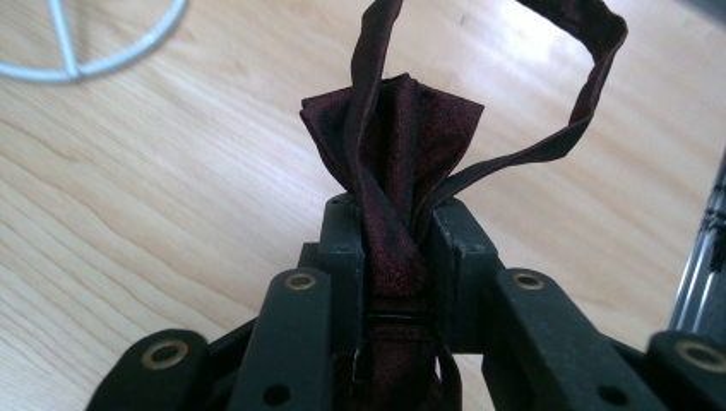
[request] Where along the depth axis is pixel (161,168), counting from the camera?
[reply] 0.200 meters.
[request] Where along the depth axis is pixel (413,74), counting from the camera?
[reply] 0.235 meters.
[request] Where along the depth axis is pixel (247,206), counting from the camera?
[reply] 0.201 meters.
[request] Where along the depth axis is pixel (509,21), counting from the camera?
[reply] 0.254 meters.
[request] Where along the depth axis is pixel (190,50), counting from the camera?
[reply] 0.218 meters.
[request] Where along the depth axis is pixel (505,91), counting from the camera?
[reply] 0.241 meters.
